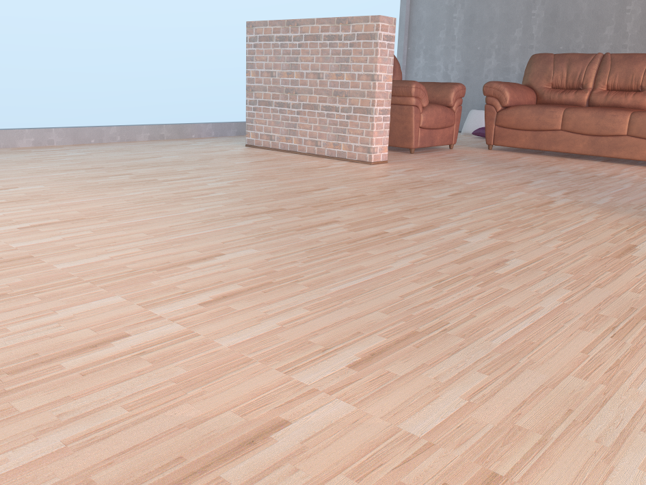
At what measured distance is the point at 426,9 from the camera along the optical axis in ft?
26.4

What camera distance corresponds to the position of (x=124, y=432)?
1043 millimetres

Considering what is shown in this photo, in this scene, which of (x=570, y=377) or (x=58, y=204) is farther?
(x=58, y=204)

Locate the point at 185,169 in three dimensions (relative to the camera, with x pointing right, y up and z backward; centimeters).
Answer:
(-90, 48, -398)

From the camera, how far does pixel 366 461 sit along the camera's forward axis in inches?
38.8

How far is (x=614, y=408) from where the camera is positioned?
1177mm

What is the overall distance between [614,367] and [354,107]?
137 inches

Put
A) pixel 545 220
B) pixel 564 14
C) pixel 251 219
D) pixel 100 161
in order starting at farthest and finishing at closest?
pixel 564 14 > pixel 100 161 > pixel 545 220 > pixel 251 219

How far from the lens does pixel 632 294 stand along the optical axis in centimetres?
184

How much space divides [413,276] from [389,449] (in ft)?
3.18

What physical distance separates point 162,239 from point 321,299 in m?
0.84

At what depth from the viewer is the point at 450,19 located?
7.85m

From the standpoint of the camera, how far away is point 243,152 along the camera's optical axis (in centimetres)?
496

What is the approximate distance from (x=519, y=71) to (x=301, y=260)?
623 centimetres

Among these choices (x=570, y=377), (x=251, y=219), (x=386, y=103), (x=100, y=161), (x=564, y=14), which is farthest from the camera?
(x=564, y=14)

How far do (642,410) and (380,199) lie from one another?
6.99 ft

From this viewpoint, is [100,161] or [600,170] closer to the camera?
[100,161]

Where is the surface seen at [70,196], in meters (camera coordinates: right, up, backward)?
(-1.24, 0.22, -2.98)

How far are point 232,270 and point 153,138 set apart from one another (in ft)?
13.3

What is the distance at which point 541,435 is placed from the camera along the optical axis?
3.53ft

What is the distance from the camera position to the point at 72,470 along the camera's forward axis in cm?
94

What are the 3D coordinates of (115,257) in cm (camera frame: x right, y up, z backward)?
(-69, -5, -203)

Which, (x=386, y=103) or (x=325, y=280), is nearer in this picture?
(x=325, y=280)
